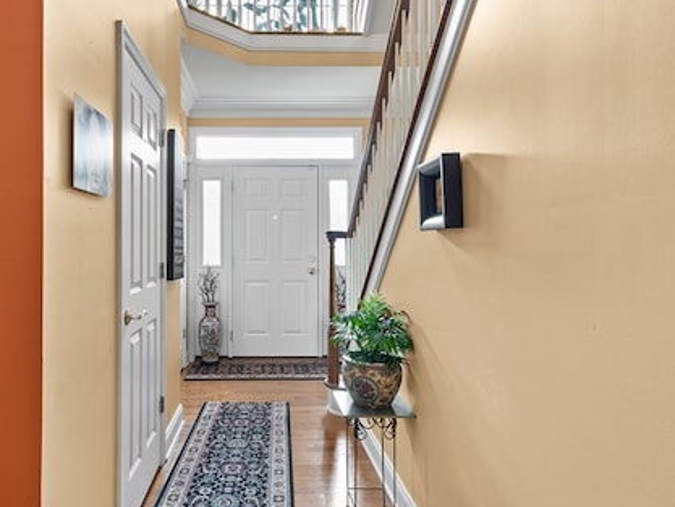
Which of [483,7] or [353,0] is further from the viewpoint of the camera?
[353,0]

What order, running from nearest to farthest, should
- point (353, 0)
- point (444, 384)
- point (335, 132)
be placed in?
point (444, 384) < point (353, 0) < point (335, 132)

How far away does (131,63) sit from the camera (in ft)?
6.53

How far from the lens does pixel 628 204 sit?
35.9 inches

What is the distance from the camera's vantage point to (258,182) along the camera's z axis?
5010 mm

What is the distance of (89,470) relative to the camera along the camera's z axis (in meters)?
1.51

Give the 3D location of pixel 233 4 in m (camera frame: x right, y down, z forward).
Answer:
(-0.89, -2.11, 4.25)

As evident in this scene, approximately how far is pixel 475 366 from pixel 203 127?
413cm

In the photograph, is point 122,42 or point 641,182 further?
point 122,42

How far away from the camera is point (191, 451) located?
2724 millimetres

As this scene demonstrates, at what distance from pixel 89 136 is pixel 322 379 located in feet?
10.6

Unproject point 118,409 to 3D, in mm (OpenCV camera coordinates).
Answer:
(-815, 579, 1792)

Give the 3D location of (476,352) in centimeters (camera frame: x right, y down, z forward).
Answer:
(38, 28, 149)

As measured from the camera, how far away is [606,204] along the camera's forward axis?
3.16 feet

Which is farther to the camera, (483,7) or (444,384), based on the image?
(444,384)

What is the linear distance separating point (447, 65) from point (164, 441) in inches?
86.3

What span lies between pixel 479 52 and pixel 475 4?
5.8 inches

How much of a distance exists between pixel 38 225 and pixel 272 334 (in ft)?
13.1

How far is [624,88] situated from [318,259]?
4.26 m

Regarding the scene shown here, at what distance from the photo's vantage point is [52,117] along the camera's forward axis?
4.04 feet

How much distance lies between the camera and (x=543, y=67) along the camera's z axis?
1167mm

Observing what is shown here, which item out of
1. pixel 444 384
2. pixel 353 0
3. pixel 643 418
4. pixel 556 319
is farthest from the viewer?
pixel 353 0

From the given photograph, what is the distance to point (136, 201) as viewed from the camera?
82.8 inches
